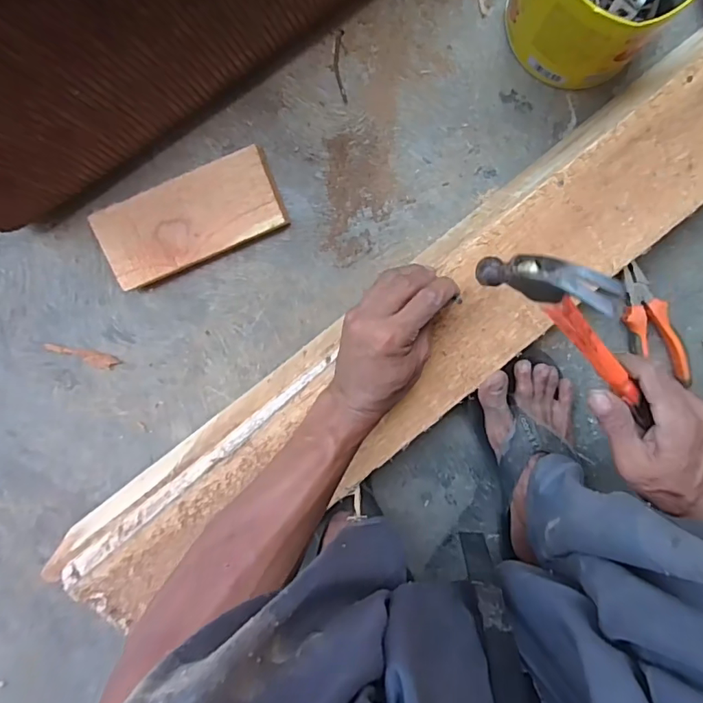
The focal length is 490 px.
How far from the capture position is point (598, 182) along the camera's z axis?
0.411 m

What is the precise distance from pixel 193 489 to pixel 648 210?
502mm

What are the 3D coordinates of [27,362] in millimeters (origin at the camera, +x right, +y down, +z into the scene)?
(-325, 2, 582)

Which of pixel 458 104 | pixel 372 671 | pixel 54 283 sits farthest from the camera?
pixel 54 283

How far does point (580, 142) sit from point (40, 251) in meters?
0.566

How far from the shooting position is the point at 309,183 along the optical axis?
1.704ft

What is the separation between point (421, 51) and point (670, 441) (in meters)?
0.447

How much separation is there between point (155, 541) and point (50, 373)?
0.215 metres

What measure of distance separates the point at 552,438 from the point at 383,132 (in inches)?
14.47

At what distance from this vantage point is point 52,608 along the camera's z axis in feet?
2.057

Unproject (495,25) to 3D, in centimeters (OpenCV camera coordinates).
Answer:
(15.5, -35.1, 46.5)

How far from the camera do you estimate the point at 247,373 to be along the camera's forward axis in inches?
22.26

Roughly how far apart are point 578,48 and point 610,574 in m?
0.423

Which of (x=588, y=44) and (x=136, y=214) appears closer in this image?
(x=588, y=44)

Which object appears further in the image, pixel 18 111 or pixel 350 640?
pixel 18 111

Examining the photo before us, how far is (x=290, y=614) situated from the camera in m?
0.289

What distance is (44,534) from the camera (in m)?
0.614

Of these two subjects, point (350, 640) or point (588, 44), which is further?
point (588, 44)

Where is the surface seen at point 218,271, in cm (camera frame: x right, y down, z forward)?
(-13.4, -9.1, 54.9)

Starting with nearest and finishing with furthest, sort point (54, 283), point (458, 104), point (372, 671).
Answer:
point (372, 671) → point (458, 104) → point (54, 283)

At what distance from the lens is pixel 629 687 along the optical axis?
10.10 inches

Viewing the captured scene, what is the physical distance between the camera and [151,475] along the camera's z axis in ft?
1.885

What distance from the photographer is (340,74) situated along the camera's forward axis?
499 mm
